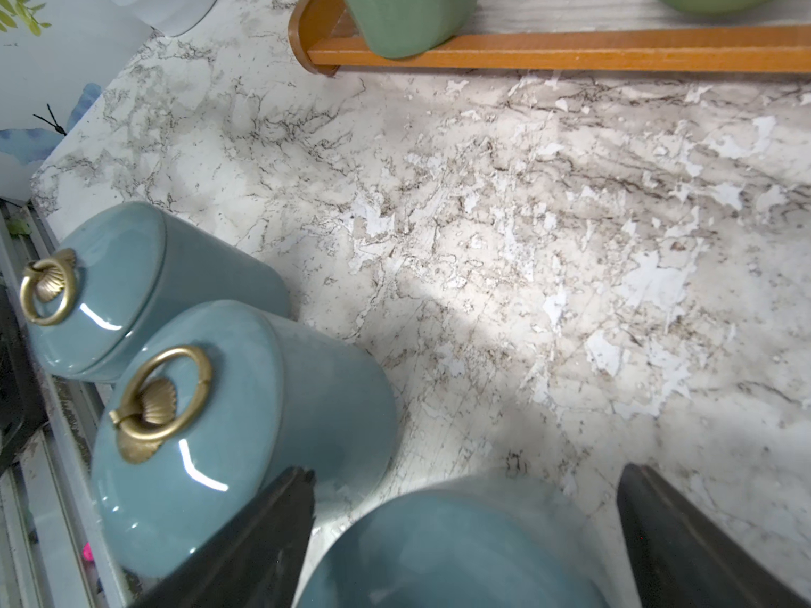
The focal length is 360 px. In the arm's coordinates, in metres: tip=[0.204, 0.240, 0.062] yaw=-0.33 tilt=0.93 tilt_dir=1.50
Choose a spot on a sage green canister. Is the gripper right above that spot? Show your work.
Sage green canister: pixel (409, 7)
Where the gripper would land: (504, 479)
Error right in the picture ≈ -0.028 m
Error up in the picture ≈ 0.211 m
Picture right, in the arm's axes = (cos(yaw), sin(yaw)) = (cos(-0.33), sin(-0.33)) = (0.946, -0.324)
Picture up, in the arm's axes = (-sin(yaw), cos(yaw)) = (0.324, 0.946)
Move = error right × picture right + error up × picture up = -0.028 × (0.946, -0.324) + 0.211 × (0.324, 0.946) = (0.042, 0.209) m
New position = tip + move = (0.204, 0.240) + (0.042, 0.209) = (0.246, 0.449) m
Distance to move = √(0.042² + 0.209²) = 0.213 m
Lined up (within 0.02 m)? 0.213 ≥ 0.02, so no
